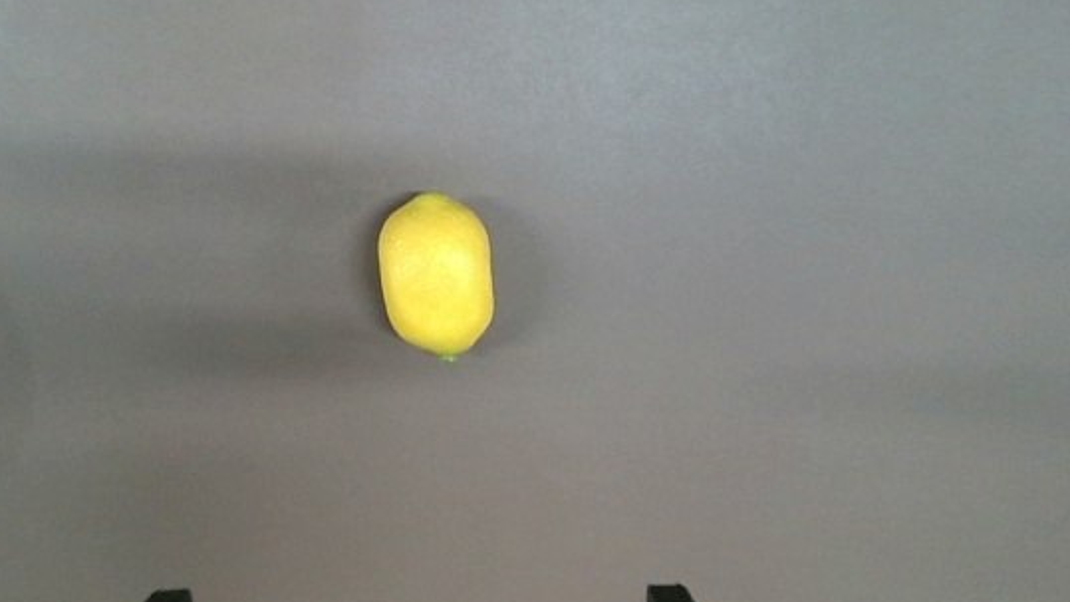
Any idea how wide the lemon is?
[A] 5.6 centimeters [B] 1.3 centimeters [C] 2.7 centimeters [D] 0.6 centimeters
A
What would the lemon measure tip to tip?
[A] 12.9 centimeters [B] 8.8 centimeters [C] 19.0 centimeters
B
